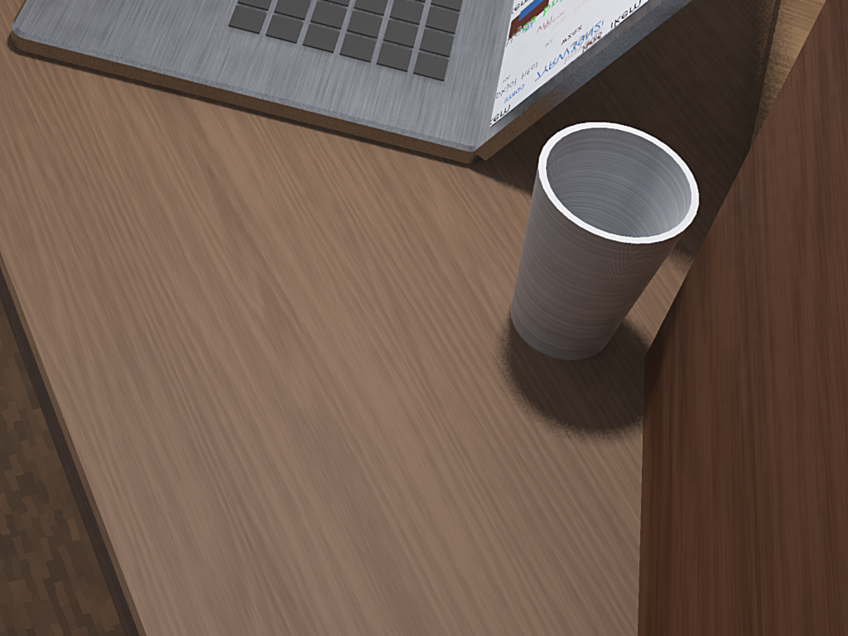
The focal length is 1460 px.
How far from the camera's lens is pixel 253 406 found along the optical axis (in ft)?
1.983

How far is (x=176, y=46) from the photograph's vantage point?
713mm

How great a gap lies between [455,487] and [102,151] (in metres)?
0.232

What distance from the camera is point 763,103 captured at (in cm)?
76.7

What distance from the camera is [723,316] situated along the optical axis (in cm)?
54.7

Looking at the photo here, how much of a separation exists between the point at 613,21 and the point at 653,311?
0.439 feet

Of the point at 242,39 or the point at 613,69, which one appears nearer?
the point at 242,39

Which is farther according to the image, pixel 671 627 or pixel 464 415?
pixel 464 415

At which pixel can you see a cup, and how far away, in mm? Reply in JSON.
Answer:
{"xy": [586, 262], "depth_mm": 591}

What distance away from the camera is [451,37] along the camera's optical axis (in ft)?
2.478

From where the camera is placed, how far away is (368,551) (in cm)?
57.2

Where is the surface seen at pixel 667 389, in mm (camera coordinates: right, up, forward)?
(101, -30, 609)

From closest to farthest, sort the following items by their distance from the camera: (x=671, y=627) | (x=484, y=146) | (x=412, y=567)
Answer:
(x=671, y=627) → (x=412, y=567) → (x=484, y=146)

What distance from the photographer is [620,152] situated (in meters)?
0.625

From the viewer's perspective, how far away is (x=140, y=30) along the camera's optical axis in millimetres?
716

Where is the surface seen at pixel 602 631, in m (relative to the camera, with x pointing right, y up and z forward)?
(0.069, -0.122, 0.570)

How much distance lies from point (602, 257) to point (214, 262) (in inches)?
6.93

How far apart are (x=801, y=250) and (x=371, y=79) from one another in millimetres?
308
